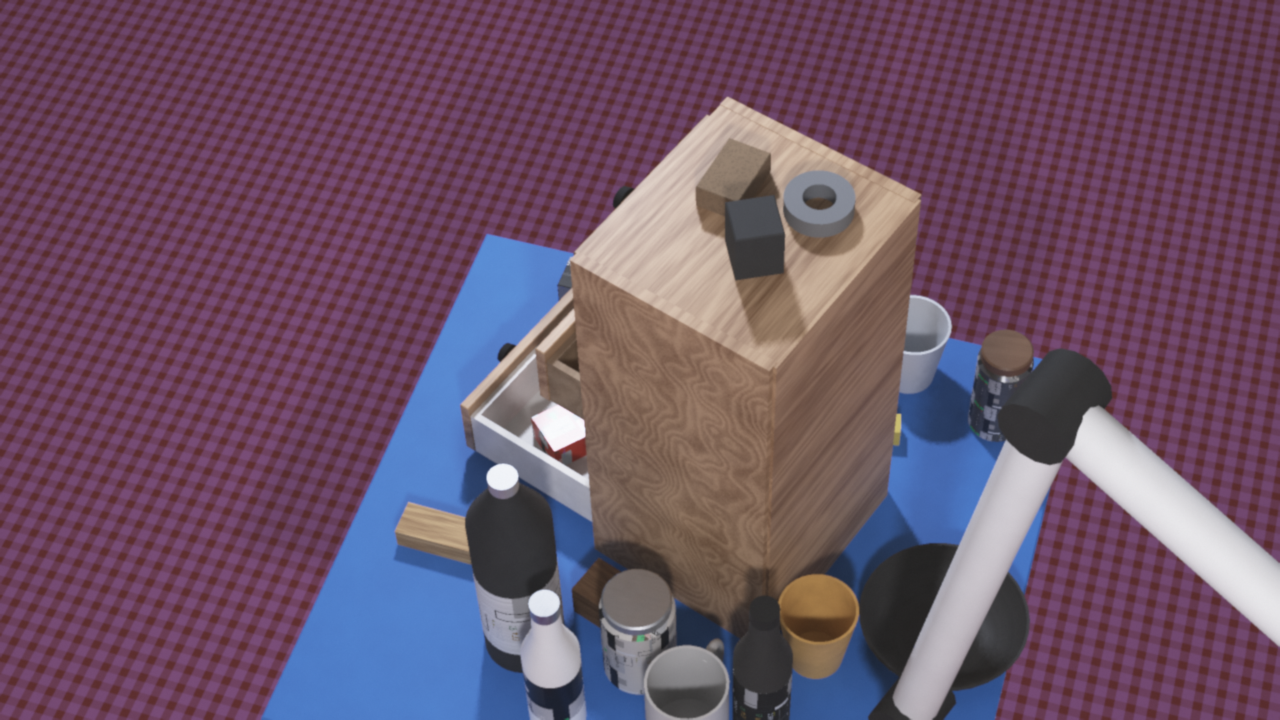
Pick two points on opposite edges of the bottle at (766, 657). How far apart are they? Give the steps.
Physical span ~ 5.8 cm
Edges: (733, 657), (792, 658)
Span in pixels = sqrt((792 - 733)**2 + (658 - 657)**2) = 59 px
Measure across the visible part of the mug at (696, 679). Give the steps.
Physical span ~ 8.6 cm
Edges: (644, 679), (728, 679)
Span in pixels = 728 - 644 = 84 px
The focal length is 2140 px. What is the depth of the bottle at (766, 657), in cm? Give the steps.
Distance = focal length * physical span / span in pixels = 2140 * 5.8 / 59 = 210.4 cm
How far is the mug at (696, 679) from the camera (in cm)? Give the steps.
Distance = focal length * physical span / span in pixels = 2140 * 8.6 / 84 = 219.1 cm
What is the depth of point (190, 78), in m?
4.016
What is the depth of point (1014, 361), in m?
2.351
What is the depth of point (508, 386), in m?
2.427
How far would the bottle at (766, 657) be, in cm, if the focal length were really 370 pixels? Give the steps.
Distance = focal length * physical span / span in pixels = 370 * 5.8 / 59 = 36.4 cm
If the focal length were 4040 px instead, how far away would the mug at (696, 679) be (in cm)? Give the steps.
Distance = focal length * physical span / span in pixels = 4040 * 8.6 / 84 = 413.6 cm
